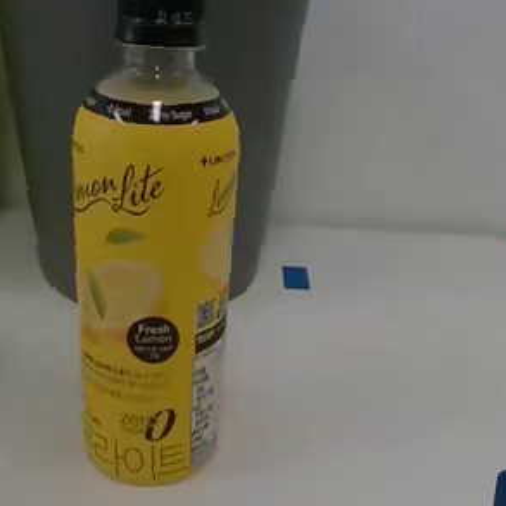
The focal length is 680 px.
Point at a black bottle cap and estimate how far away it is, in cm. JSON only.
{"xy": [147, 11], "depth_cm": 22.4}
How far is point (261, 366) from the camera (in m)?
0.40
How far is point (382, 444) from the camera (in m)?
0.35
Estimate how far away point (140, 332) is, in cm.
26.6
